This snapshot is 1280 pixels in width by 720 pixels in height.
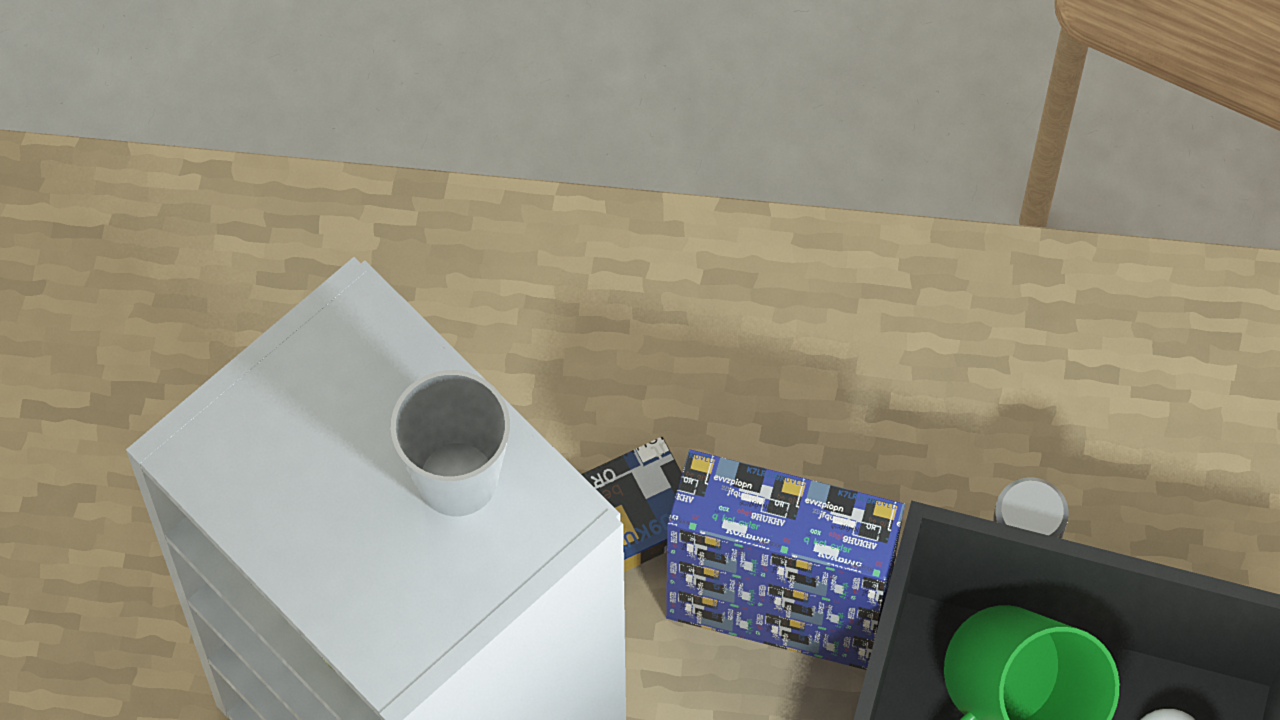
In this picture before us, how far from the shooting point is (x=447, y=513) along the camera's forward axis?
2335 millimetres

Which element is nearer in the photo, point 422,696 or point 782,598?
point 422,696

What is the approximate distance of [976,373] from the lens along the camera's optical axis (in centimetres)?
295.4

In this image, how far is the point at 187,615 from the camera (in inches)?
104.12

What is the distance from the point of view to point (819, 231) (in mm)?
3000

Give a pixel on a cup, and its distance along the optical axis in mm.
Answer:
(452, 439), 2350 mm

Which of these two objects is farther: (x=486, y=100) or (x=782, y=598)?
(x=486, y=100)

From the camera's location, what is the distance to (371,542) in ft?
7.658

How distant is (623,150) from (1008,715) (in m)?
1.198

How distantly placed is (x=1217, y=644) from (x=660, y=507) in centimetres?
42.7

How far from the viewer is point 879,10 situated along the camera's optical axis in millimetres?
3905

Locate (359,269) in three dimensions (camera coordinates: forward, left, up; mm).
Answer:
(2403, 176, 57)

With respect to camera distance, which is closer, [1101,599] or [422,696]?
[422,696]

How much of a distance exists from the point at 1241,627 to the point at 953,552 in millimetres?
214

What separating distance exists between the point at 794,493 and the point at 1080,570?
22.0 cm

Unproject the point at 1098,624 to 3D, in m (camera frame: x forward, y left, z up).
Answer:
(2.833, -0.340, -0.196)

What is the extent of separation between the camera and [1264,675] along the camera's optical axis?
9.308 ft

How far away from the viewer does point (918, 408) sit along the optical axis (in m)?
2.943
